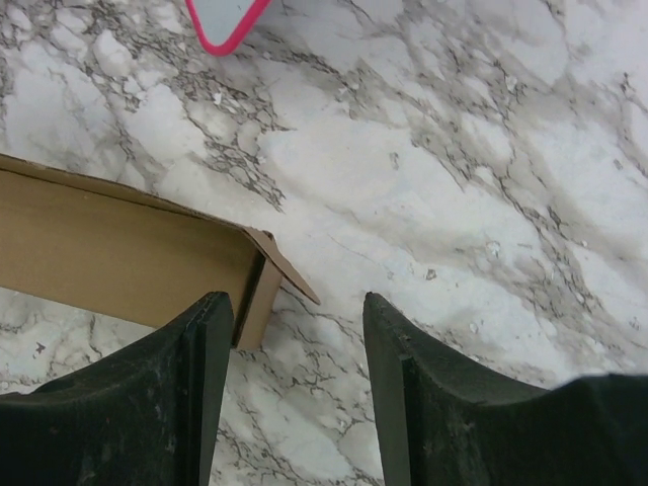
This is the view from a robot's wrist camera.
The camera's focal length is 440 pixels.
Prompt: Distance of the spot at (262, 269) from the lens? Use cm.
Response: 18.4 cm.

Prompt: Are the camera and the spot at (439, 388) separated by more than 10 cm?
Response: No.

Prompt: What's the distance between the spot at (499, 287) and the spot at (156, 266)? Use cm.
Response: 20.6 cm.

